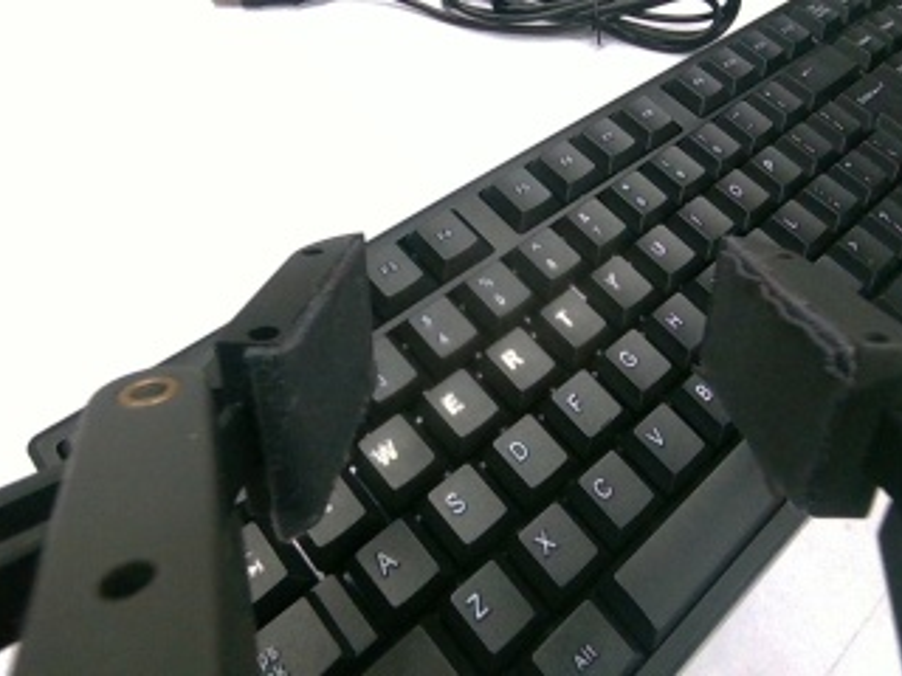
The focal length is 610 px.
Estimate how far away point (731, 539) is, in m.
0.139
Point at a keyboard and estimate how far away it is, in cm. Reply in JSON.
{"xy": [553, 528], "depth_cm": 13.4}
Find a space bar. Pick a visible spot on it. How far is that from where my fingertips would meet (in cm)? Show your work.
Where the fingertips would meet: at (526, 311), depth ≈ 10.8 cm
Space bar: at (663, 581), depth ≈ 13.2 cm
Ahead = object depth - fingertip depth = 13.2 - 10.8 = 2.4 cm
Right of the fingertips ≈ 3.1 cm
Down from the fingertips ≈ 5.7 cm
Total distance = sqrt(ahead^2 + right^2 + down^2) = sqrt(2.4^2 + 3.1^2 + 5.7^2) = 6.9 cm
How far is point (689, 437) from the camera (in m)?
0.148
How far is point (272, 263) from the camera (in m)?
0.184
